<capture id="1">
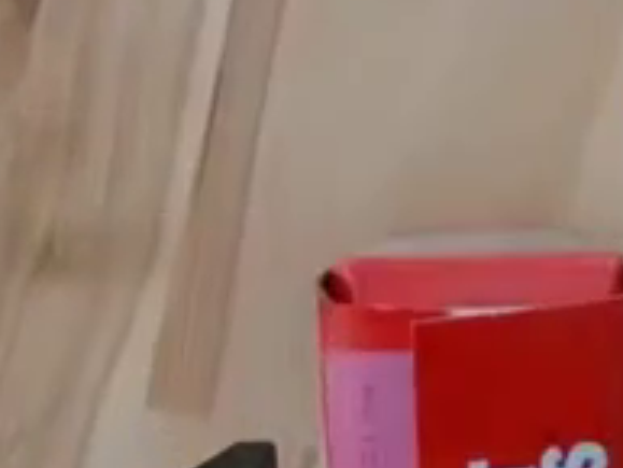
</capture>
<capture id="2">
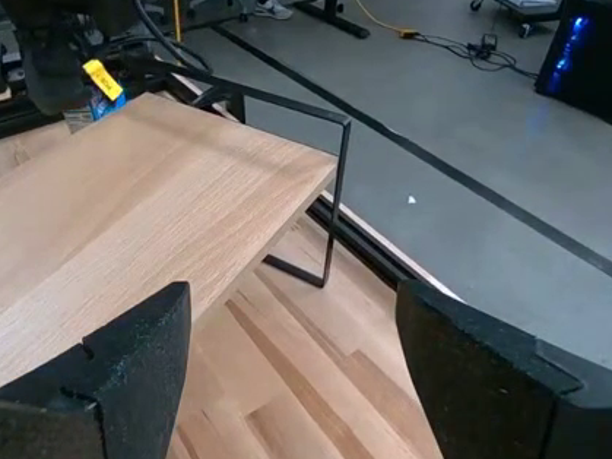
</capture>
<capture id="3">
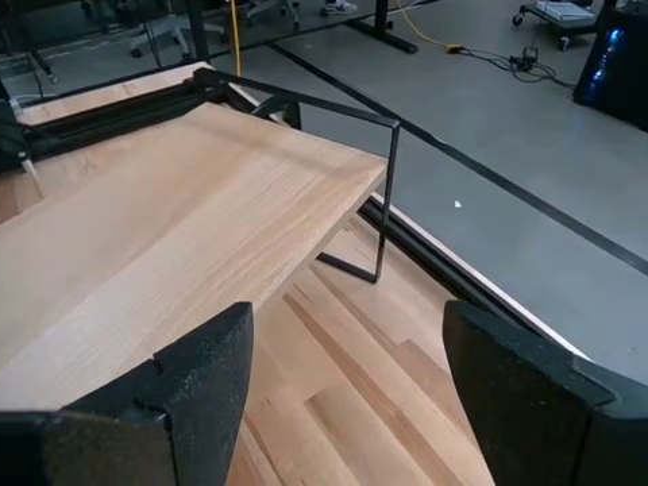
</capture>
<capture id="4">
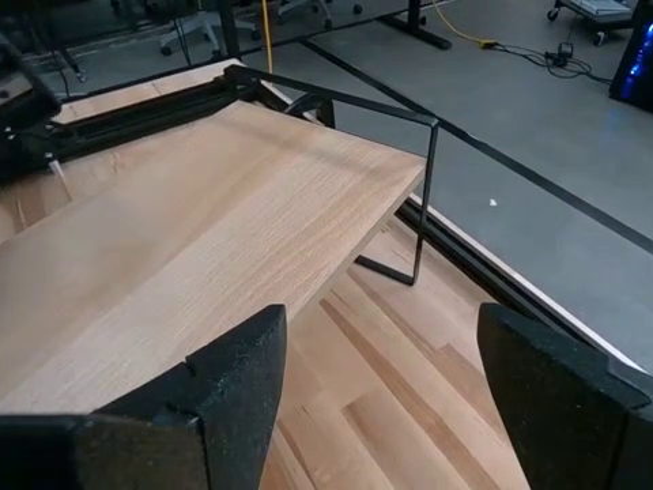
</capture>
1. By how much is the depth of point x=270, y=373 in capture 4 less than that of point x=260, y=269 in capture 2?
38.2 centimetres
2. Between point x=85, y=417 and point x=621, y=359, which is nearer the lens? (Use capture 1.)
point x=621, y=359
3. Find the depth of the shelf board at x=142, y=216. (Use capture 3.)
30.2 centimetres
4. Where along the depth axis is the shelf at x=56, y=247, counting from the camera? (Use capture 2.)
27.3 centimetres
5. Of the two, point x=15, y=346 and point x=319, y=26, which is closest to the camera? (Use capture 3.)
point x=15, y=346
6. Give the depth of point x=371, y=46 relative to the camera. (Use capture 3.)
315.6 centimetres
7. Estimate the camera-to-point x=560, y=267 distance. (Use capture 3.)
160.7 centimetres
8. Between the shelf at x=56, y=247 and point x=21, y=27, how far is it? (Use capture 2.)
24.1 centimetres
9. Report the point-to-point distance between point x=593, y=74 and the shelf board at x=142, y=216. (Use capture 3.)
276.4 centimetres
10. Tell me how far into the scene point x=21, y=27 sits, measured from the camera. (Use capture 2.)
38.5 centimetres
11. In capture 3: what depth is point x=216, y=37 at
318.4 centimetres
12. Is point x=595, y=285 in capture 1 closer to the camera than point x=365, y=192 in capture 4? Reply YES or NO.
YES
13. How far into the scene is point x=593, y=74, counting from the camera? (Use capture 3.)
238.3 centimetres
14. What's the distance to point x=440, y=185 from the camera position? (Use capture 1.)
25.5 centimetres
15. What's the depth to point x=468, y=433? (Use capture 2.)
8.1 centimetres
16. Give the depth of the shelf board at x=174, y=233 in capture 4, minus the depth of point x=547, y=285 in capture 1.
16.3 centimetres
